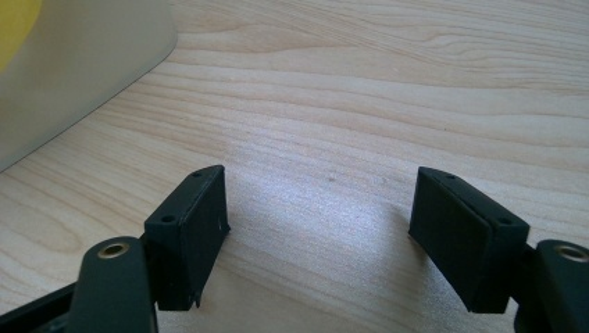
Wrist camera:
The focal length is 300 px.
depth reading for the point at (131, 128) ... 5.0 inches.
depth reading for the point at (342, 135) ... 5.0 inches.
depth reading for the point at (172, 315) ... 3.5 inches.
